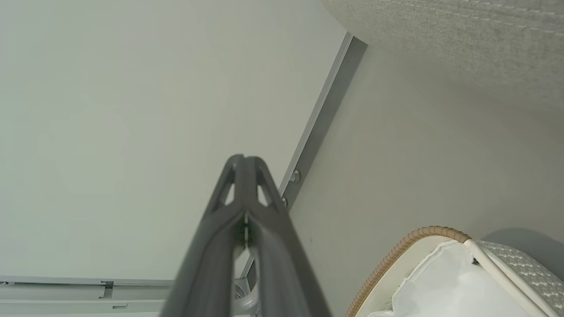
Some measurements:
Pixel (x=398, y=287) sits 18.6 inches from the camera.
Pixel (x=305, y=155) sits 36.8 inches from the camera.
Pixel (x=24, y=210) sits 26.0 inches from the camera.
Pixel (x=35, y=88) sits 21.1 inches from the camera.
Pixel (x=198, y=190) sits 31.5 inches from the camera.
